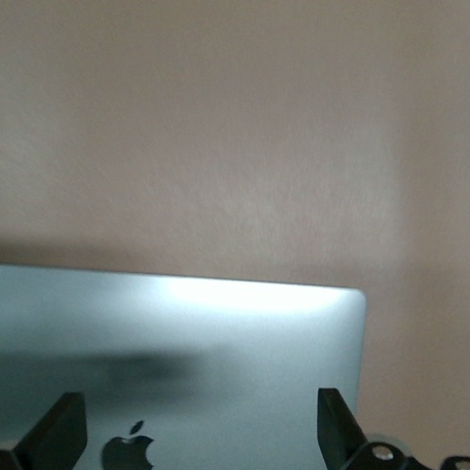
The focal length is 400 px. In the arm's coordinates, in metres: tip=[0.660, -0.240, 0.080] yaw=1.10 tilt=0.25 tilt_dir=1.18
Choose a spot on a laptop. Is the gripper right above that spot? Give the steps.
Laptop: at (205, 337)
Spot straight below the gripper: (180, 343)
Error right in the image: about 0.015 m
Error up in the image: about 0.001 m
Image right, in the arm's axes = (cos(yaw), sin(yaw)) = (cos(1.10), sin(1.10)) = (0.454, 0.891)
Image up, in the arm's axes = (-sin(yaw), cos(yaw)) = (-0.891, 0.454)
Move = error right * image right + error up * image up = 0.015 * (0.454, 0.891) + 0.001 * (-0.891, 0.454) = (0.006, 0.014) m
New position = tip + move = (0.660, -0.240) + (0.006, 0.014) = (0.666, -0.226) m
Distance to move = sqrt(0.006^2 + 0.014^2) = 0.015 m
Lined up (within 0.02 m)? 0.015 < 0.02, so yes
